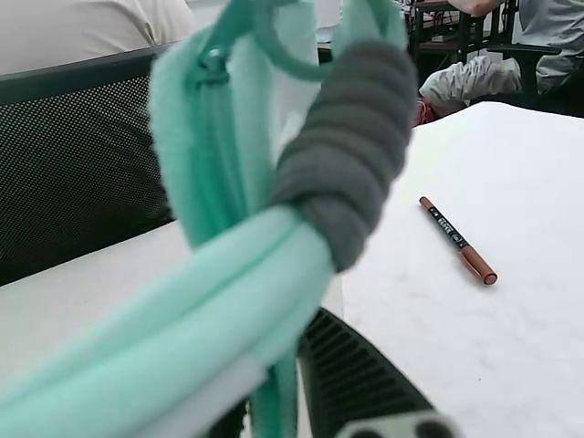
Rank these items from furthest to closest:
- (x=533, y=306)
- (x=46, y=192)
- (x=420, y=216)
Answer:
(x=46, y=192) > (x=420, y=216) > (x=533, y=306)

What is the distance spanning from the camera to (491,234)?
31.9cm

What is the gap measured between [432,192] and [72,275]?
0.36m

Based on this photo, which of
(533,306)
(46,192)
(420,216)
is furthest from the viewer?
(46,192)

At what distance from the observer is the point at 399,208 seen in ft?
1.24

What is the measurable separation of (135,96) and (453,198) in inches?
15.00

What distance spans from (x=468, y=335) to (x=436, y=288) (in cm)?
4.3

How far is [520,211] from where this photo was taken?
1.099 ft

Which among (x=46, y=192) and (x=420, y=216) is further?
(x=46, y=192)

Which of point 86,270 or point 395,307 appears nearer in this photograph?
point 395,307

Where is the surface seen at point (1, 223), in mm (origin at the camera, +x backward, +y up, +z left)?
(-494, -9, 348)

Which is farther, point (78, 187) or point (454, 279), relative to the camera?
point (78, 187)

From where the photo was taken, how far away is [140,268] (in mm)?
389

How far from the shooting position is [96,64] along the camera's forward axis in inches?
18.38

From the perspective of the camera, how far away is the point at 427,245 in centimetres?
32.5

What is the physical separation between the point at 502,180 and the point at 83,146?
460 mm

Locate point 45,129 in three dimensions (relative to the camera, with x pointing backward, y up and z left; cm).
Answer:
(-46.7, 9.7, 27.9)

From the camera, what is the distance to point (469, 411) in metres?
0.21

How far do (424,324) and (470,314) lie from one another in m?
0.03

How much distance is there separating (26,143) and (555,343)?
0.53m

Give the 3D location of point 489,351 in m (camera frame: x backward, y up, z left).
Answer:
(-0.237, -0.078, -0.113)

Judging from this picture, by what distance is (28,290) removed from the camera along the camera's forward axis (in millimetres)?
400

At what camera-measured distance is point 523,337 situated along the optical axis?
241mm
